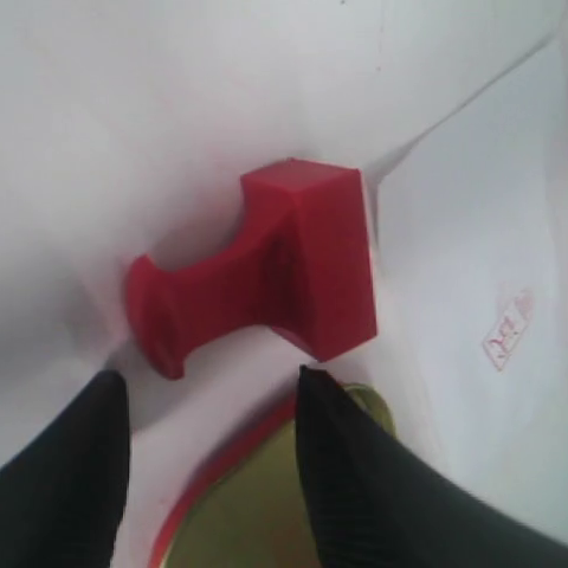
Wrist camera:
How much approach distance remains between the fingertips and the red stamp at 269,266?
around 0.6 inches

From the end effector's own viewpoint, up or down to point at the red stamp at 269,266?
up

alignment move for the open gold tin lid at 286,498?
right 0.9 inches and down 1.9 inches

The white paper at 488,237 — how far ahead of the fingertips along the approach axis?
around 3.3 inches

